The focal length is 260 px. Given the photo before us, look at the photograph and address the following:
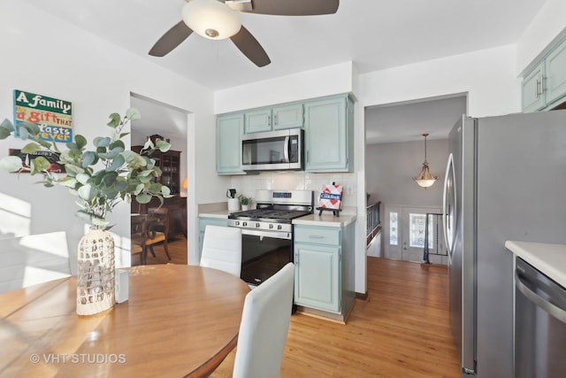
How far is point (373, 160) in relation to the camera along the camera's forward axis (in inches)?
285

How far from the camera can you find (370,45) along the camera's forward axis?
2.25 metres

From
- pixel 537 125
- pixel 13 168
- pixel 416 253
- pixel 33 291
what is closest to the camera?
pixel 13 168

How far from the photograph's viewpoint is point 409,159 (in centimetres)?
673

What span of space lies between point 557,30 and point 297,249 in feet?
7.66

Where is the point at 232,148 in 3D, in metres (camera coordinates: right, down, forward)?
(-0.64, -0.51, 3.20)

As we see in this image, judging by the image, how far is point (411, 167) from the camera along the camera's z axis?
6.71 metres

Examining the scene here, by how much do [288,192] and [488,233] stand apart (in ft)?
6.48

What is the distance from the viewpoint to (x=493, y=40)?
2.15 meters

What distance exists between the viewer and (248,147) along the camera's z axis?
303cm

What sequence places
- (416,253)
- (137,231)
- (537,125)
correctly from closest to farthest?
(537,125) → (137,231) → (416,253)

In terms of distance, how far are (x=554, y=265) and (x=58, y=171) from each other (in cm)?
289

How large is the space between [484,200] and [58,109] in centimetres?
292

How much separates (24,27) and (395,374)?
3409mm

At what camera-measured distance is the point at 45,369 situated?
650 mm

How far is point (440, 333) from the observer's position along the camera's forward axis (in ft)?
7.11

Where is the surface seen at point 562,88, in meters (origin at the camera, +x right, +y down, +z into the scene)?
(1.68, -0.60, 1.54)

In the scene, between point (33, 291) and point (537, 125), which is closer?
point (33, 291)

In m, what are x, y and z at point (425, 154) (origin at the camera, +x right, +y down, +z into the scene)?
(3.67, -0.89, 6.55)

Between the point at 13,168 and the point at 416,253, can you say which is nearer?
the point at 13,168

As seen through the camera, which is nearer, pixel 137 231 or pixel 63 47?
pixel 63 47

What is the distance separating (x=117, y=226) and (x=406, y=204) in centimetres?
662

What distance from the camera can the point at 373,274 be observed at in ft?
11.5
